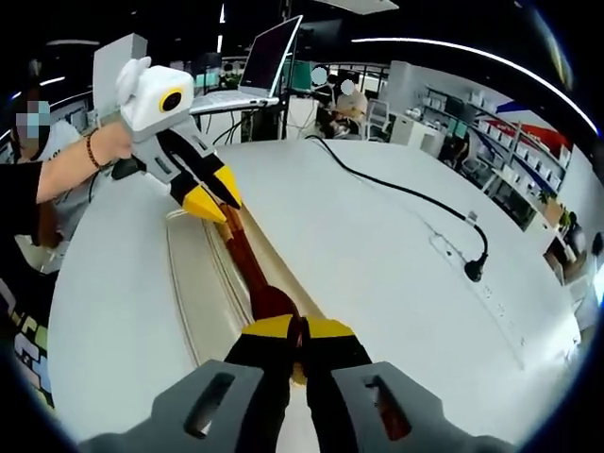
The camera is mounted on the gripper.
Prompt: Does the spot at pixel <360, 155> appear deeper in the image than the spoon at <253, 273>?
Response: Yep.

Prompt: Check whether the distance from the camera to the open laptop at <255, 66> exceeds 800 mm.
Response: Nope.

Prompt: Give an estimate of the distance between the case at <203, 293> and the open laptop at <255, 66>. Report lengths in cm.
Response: 64.2

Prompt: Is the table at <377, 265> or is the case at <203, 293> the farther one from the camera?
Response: table

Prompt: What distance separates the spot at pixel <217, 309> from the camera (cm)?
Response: 15.6

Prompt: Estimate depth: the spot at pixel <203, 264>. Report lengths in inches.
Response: 7.5

